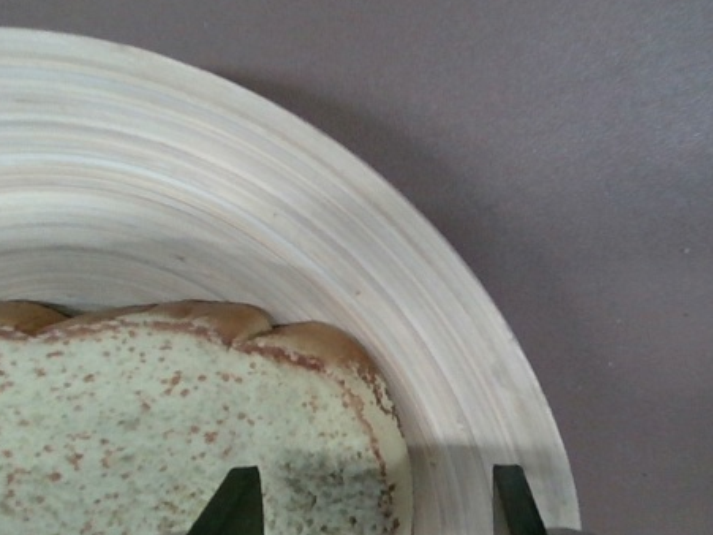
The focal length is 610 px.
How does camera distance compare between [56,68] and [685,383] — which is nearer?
[56,68]

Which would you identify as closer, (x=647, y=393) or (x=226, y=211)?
(x=226, y=211)

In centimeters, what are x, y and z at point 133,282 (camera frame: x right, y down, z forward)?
(-6.1, 0.4, 17.5)

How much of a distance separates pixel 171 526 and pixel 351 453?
5.6cm

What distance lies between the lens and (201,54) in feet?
0.61

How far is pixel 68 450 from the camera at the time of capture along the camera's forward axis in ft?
0.56

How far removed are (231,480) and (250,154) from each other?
78 mm

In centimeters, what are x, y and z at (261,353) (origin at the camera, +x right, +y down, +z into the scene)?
(-2.3, 2.1, 15.5)

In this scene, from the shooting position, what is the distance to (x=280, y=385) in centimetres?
15.6

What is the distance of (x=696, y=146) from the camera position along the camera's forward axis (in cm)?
17.5

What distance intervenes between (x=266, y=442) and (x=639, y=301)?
119 millimetres

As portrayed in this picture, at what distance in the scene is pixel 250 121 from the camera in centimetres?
14.4

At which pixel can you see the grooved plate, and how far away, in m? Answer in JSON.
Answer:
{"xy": [304, 238], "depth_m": 0.154}

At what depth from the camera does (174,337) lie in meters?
0.16

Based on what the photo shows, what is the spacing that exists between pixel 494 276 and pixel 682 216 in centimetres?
6.0

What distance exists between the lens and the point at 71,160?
0.522ft

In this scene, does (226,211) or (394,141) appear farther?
(394,141)

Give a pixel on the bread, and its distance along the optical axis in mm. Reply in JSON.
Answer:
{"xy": [114, 442], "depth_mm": 169}

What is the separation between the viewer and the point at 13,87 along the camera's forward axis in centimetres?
15.1
